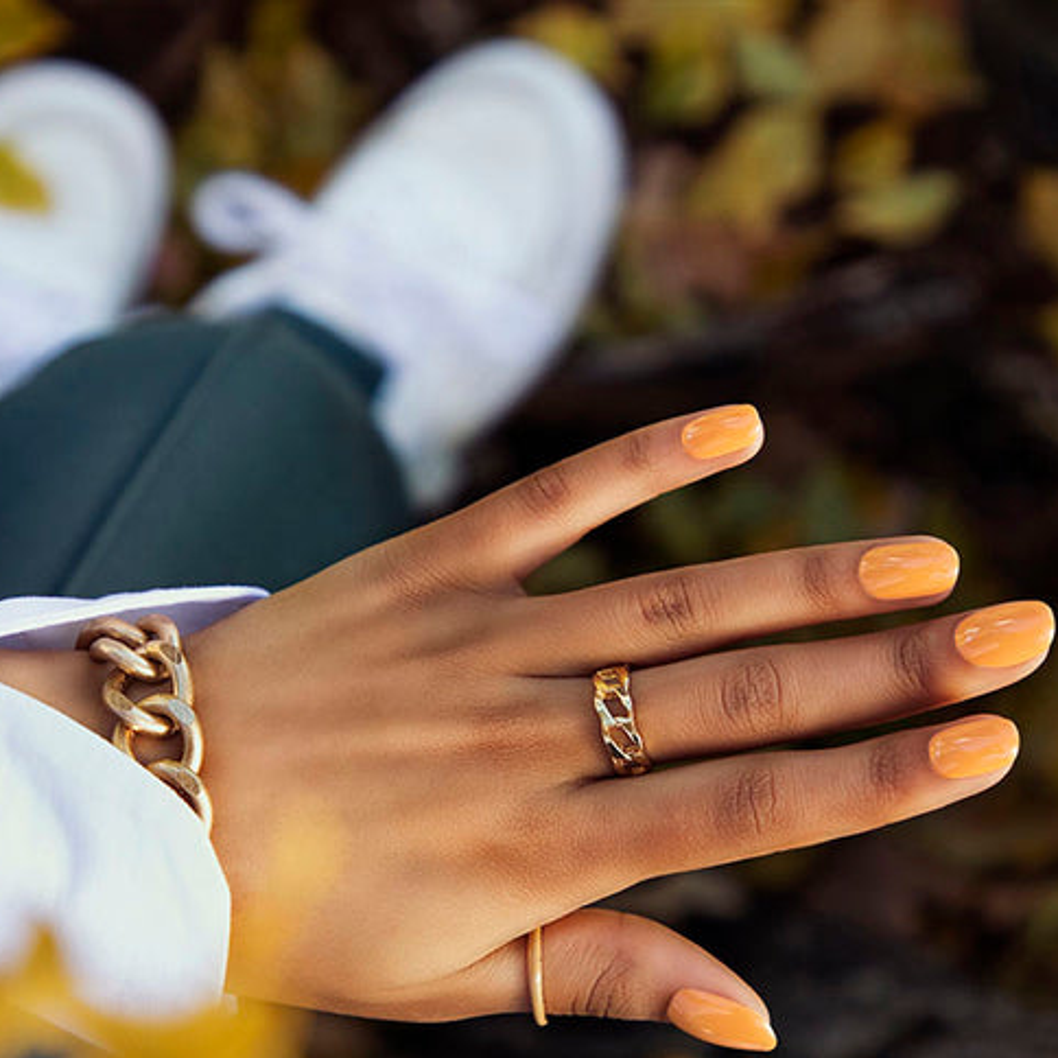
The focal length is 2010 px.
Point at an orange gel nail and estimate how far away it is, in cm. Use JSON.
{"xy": [720, 1019], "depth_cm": 41.7}
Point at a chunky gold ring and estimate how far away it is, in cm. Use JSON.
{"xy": [619, 720], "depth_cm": 41.8}
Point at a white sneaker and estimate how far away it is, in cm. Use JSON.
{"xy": [440, 241], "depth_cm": 66.0}
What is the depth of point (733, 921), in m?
0.668
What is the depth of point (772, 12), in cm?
71.4
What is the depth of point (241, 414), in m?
0.513
